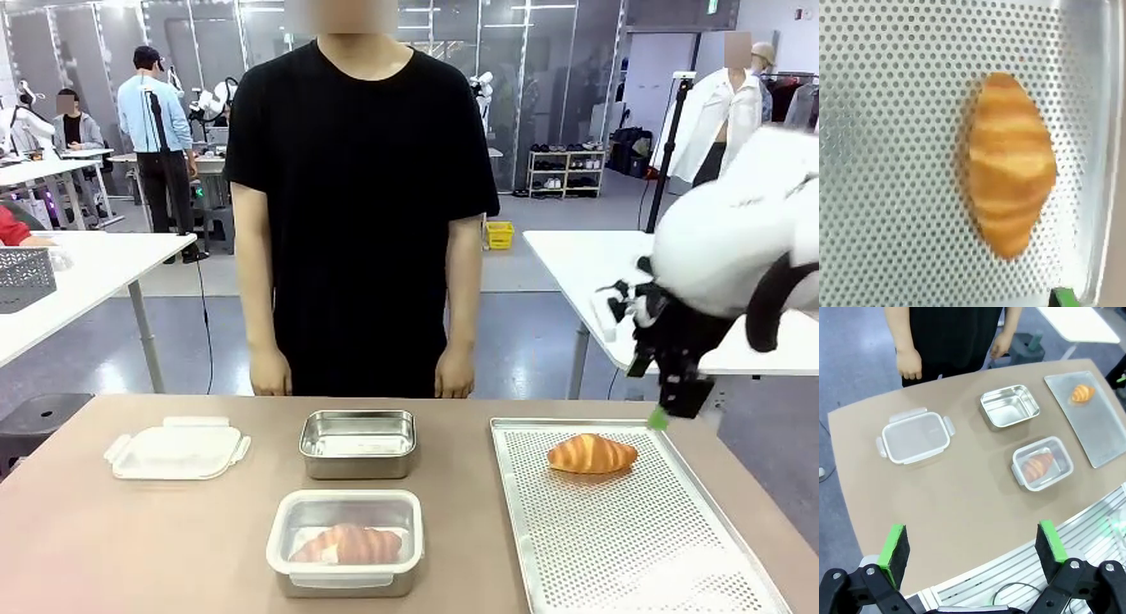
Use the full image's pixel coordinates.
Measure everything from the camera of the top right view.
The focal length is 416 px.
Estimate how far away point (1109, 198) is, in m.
0.356
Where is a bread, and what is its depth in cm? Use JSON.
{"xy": [1008, 164], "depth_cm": 28.4}
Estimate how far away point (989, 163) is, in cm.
28.8
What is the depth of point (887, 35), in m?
0.293
